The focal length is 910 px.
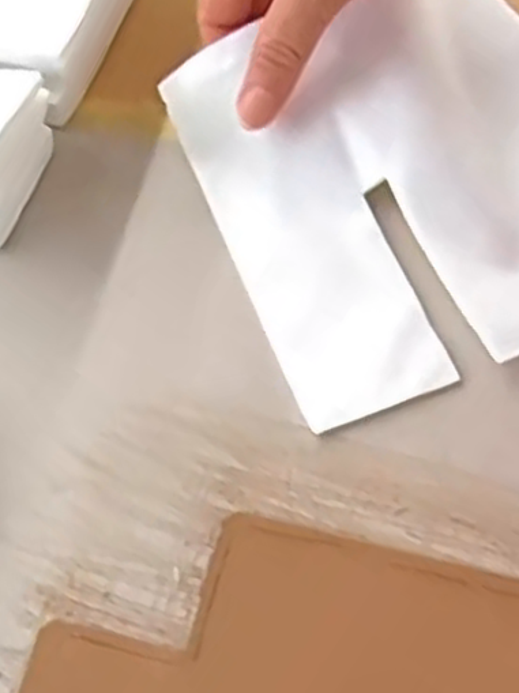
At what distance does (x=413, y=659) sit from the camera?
1.030 feet

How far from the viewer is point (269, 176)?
1.291 ft

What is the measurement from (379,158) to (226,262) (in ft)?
0.25

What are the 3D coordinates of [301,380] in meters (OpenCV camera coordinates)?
(0.016, 0.014, 0.357)

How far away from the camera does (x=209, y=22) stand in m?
0.39

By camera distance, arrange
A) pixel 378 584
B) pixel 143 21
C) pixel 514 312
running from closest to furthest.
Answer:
pixel 378 584
pixel 514 312
pixel 143 21

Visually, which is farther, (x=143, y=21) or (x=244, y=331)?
(x=143, y=21)

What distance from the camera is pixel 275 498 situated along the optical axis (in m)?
0.34

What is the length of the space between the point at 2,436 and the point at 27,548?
48mm

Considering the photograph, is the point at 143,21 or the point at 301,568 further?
the point at 143,21

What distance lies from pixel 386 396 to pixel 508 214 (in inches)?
3.76

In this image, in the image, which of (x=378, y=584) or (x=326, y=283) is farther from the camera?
(x=326, y=283)

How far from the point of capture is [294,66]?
1.200 ft

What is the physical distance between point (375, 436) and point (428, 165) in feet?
0.38

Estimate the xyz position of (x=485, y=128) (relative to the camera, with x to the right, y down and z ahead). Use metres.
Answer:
(0.096, -0.092, 0.399)

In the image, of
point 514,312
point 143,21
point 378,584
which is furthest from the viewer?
point 143,21

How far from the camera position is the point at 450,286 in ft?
1.19

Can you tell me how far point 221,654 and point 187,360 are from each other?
0.382ft

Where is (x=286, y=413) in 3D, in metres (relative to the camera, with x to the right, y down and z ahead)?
(0.010, 0.027, 0.353)

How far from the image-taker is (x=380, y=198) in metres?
0.38

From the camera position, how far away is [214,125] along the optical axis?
0.40 meters

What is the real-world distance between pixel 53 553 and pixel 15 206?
5.78 inches

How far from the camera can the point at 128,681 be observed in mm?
311
